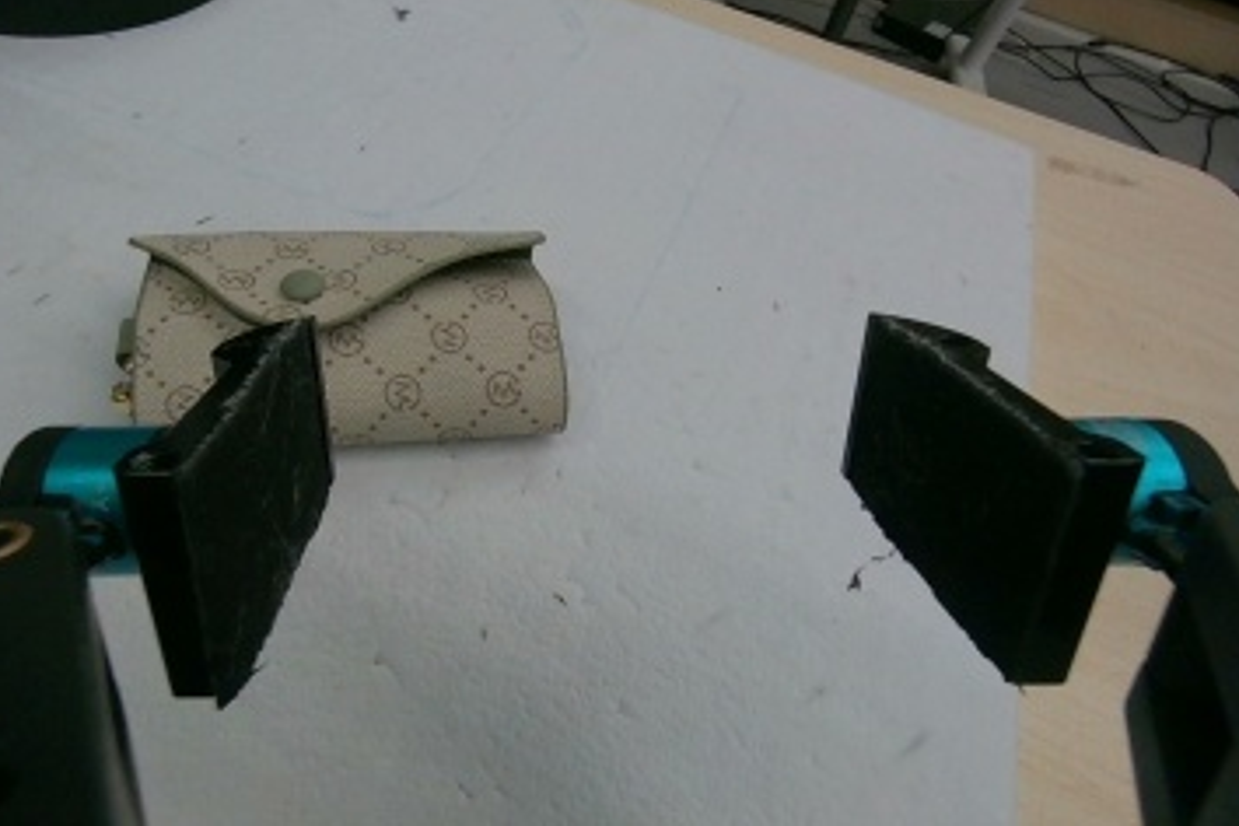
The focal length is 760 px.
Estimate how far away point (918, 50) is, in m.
1.761
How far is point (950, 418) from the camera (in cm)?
9.0
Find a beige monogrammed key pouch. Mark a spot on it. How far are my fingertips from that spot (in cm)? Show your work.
Where the fingertips would meet: pixel (587, 449), depth ≈ 11.2 cm
Beige monogrammed key pouch: pixel (365, 348), depth ≈ 18.0 cm
Forward = object depth - fingertip depth = 18.0 - 11.2 = 6.8 cm
Right of the fingertips ≈ -4.7 cm
Down from the fingertips ≈ -2.0 cm
Distance = √(forward² + right² + down²) = √(6.8² + (-4.7)² + (-2.0)²) = 8.5 cm
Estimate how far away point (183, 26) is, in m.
0.297
